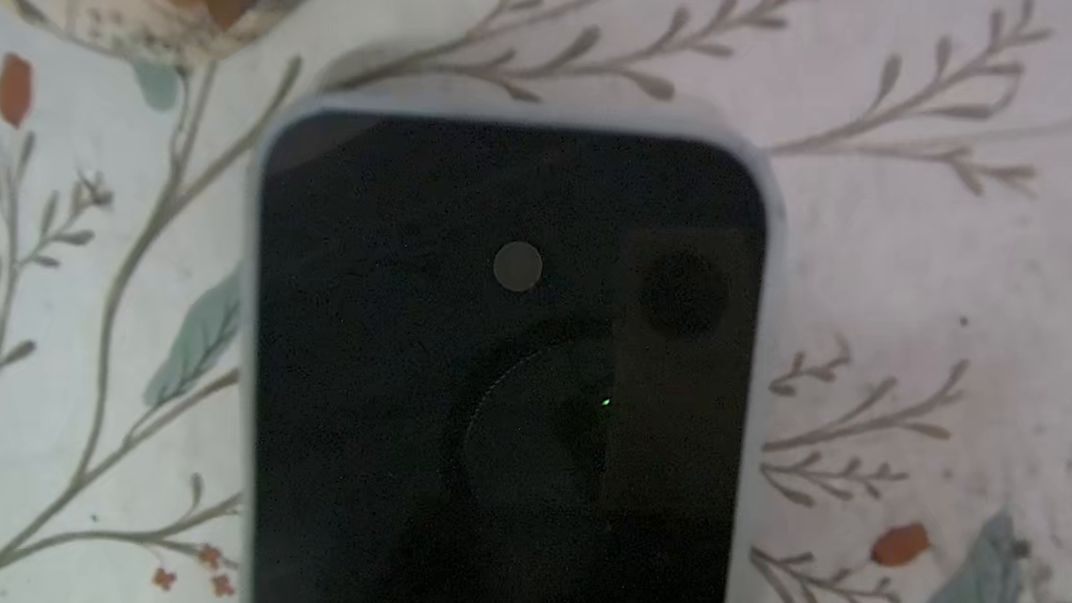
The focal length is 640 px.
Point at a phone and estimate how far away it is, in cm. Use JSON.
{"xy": [508, 274], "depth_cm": 9.1}
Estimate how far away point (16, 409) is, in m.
0.110
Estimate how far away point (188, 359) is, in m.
0.105
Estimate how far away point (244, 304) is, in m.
0.096
